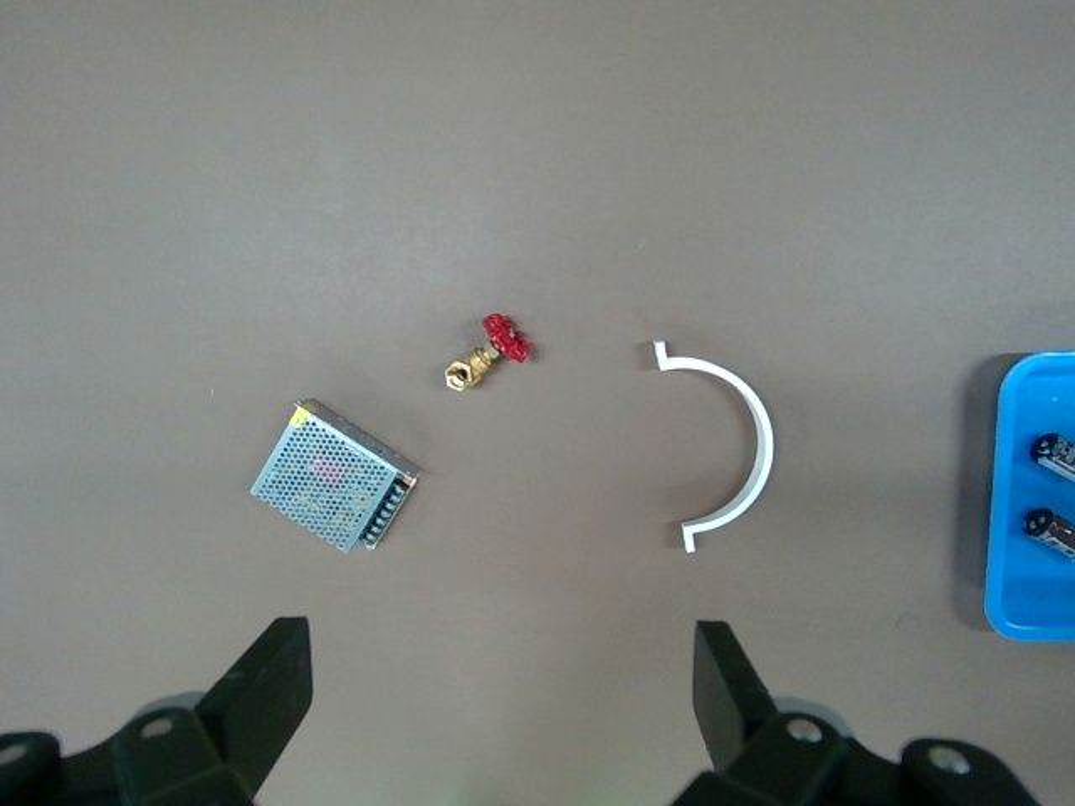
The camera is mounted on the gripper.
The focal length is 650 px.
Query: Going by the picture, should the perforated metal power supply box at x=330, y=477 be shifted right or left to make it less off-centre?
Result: Right.
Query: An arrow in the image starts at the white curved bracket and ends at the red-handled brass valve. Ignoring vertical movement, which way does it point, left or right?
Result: Left.
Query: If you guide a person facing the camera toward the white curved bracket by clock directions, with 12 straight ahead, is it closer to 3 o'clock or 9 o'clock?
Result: 9 o'clock.
